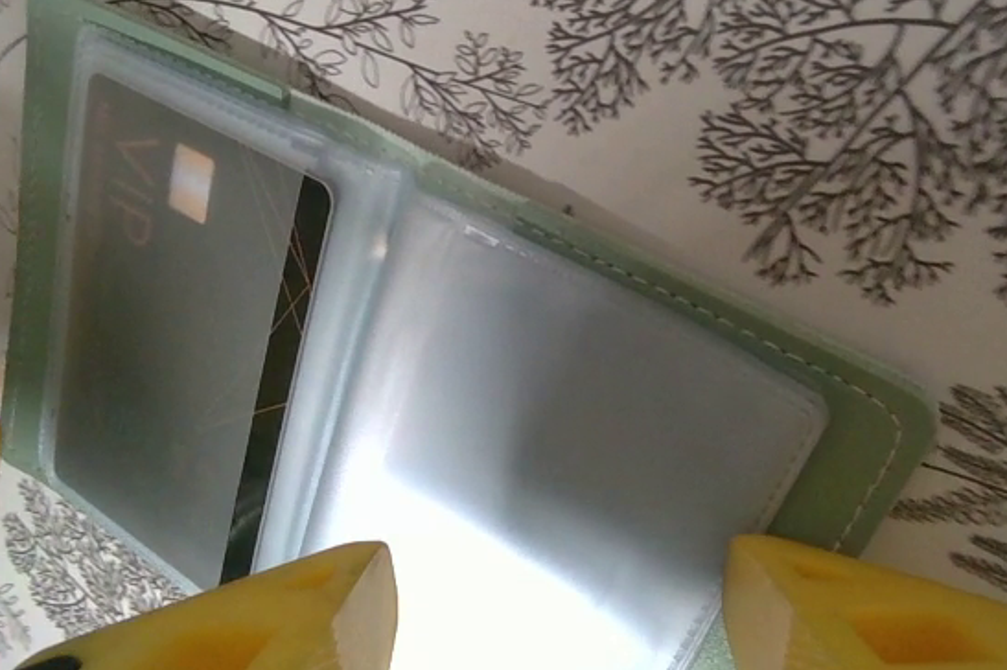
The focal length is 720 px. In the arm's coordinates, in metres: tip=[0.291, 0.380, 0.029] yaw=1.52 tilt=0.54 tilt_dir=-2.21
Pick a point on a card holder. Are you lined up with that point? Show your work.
Card holder: pixel (849, 411)
Where the gripper would land: (598, 530)
Offset right in the image ~ 0.034 m
Offset up in the image ~ 0.022 m
Image right, in the arm's axes = (cos(yaw), sin(yaw)) = (cos(1.52), sin(1.52)) = (0.051, 0.999)
Image up, in the arm's axes = (-sin(yaw), cos(yaw)) = (-0.999, 0.051)
Move = offset right * image right + offset up * image up = 0.034 * (0.051, 0.999) + 0.022 * (-0.999, 0.051) = (-0.020, 0.035) m
Target = tip + move = (0.291, 0.380) + (-0.020, 0.035) = (0.271, 0.415) m
Length of the move = sqrt((-0.020)**2 + 0.035**2) = 0.040 m
Lined up (within 0.02 m)? 0.040 >= 0.02, so no
